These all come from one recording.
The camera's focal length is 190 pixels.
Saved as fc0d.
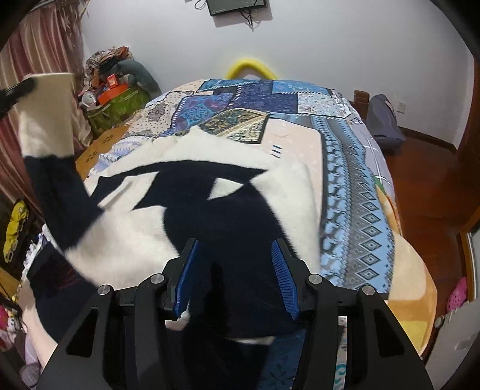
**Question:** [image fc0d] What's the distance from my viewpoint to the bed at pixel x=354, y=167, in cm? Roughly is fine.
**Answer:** 20 centimetres.

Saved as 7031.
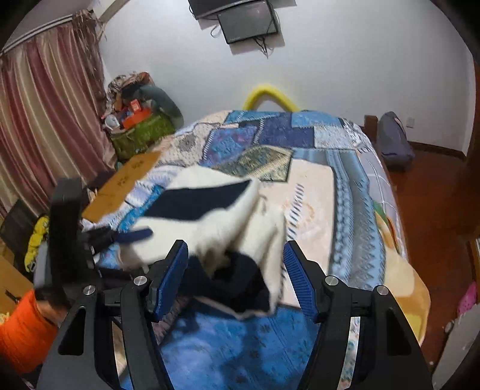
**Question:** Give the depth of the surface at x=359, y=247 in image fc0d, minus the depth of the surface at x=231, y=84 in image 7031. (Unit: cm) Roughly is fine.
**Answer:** -118 centimetres.

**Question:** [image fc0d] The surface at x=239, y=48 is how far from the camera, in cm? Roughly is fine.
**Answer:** 102 centimetres.

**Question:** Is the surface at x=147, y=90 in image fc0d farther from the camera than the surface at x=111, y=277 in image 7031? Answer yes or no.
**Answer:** Yes.

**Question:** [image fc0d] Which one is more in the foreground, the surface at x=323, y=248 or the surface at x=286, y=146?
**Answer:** The surface at x=323, y=248.

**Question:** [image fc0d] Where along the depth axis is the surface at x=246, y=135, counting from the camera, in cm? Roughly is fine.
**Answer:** 29 centimetres.

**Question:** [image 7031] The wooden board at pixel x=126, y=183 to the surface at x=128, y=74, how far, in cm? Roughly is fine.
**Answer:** 158 centimetres.

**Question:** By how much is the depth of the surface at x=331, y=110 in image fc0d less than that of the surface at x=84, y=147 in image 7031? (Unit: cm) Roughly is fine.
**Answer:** 93 centimetres.

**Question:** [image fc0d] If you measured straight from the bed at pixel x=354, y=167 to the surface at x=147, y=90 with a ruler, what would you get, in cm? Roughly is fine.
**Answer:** 182 centimetres.

